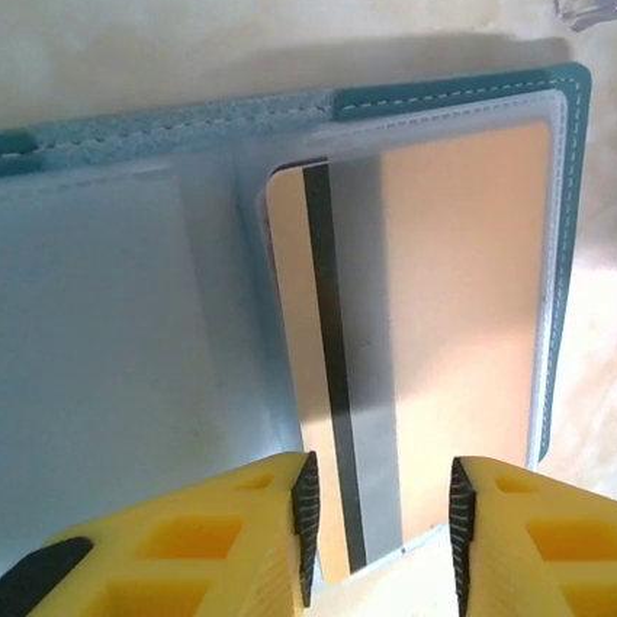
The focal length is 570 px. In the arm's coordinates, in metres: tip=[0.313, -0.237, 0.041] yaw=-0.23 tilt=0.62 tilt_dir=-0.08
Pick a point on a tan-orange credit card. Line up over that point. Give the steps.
Tan-orange credit card: at (463, 298)
Where the gripper would land: (350, 446)
Offset right in the picture ≈ 0.024 m
Offset up in the picture ≈ 0.024 m
Picture right, in the arm's axes = (cos(yaw), sin(yaw)) = (cos(-0.23), sin(-0.23)) = (0.974, -0.228)
Picture up, in the arm's axes = (-sin(yaw), cos(yaw)) = (0.228, 0.974)
Move = offset right · picture right + offset up · picture up = 0.024 · (0.974, -0.228) + 0.024 · (0.228, 0.974) = (0.029, 0.018) m
Goal = tip + move = (0.313, -0.237) + (0.029, 0.018) = (0.342, -0.219) m
Distance to move = √(0.029² + 0.018²) = 0.034 m
Lined up already (within 0.02 m)? 0.034 ≥ 0.02, so no
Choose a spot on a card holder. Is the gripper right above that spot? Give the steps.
Card holder: at (73, 328)
Where the gripper would land: (350, 446)
Offset right in the picture ≈ -0.038 m
Offset up in the picture ≈ 0.028 m
Picture right, in the arm's axes = (cos(yaw), sin(yaw)) = (cos(-0.23), sin(-0.23)) = (0.974, -0.228)
Picture up, in the arm's axes = (-sin(yaw), cos(yaw)) = (0.228, 0.974)
Move = offset right · picture right + offset up · picture up = -0.038 · (0.974, -0.228) + 0.028 · (0.228, 0.974) = (-0.031, 0.036) m
Goal = tip + move = (0.313, -0.237) + (-0.031, 0.036) = (0.282, -0.201) m
Distance to move = √((-0.031)² + 0.036²) = 0.048 m
Lined up (within 0.02 m)? 0.048 ≥ 0.02, so no
